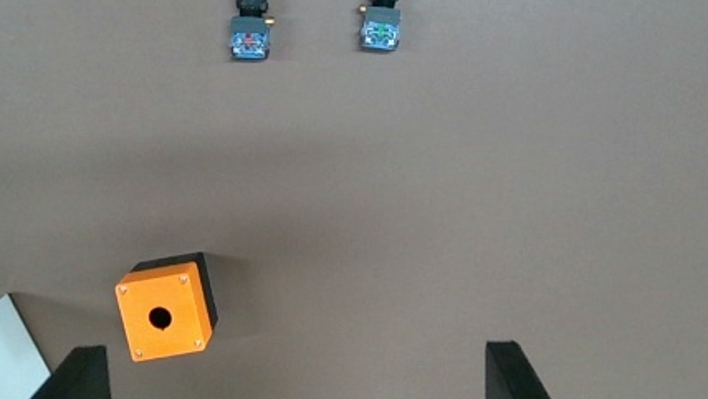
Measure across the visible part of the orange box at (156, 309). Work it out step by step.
Physical size ≈ 8.6 cm
Edges: (122, 317), (212, 298)
Size in the image = sqrt((212 - 122)^2 + (317 - 298)^2) = 92 px
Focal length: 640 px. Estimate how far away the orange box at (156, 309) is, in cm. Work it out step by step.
Depth = focal length * physical size / size in the image = 640 * 8.6 / 92 = 59.8 cm
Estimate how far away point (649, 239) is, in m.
0.65
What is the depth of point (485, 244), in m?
0.65
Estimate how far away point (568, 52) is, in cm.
62.4
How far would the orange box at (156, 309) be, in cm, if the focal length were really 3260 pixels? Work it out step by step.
Depth = focal length * physical size / size in the image = 3260 * 8.6 / 92 = 304.7 cm
